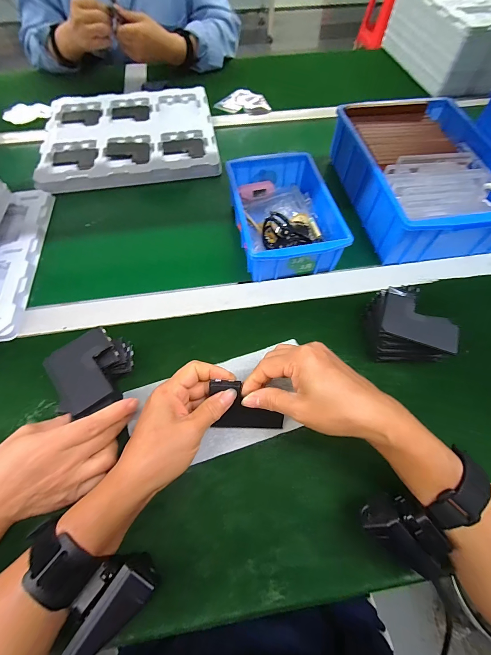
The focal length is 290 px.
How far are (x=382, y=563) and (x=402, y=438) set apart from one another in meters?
0.116

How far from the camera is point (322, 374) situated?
0.231 metres

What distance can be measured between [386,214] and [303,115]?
0.375m

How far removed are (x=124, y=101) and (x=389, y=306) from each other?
0.680 meters

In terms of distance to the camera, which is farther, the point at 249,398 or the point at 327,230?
the point at 327,230

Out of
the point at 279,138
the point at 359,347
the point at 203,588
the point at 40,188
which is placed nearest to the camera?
the point at 203,588

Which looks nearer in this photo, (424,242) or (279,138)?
(424,242)

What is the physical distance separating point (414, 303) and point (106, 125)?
0.645 m

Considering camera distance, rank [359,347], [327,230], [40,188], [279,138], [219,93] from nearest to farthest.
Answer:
[359,347]
[327,230]
[40,188]
[279,138]
[219,93]

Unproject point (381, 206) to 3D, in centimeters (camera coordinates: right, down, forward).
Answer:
(18.8, -16.7, 40.2)

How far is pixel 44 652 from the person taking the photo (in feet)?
0.684

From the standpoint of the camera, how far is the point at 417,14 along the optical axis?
26.69 inches

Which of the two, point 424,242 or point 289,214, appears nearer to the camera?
point 424,242

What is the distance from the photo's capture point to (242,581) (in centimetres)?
24.9

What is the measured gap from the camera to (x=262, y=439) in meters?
0.309

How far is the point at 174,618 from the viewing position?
237 millimetres

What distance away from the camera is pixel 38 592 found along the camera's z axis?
199mm

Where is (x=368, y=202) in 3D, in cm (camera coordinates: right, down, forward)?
(18.4, -18.7, 43.6)

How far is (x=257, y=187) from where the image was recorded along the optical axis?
0.470 meters

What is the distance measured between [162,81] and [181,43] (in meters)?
0.093

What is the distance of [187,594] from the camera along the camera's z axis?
9.61 inches

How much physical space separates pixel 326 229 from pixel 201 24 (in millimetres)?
649

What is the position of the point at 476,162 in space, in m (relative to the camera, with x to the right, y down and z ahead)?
(0.350, -0.250, 0.443)
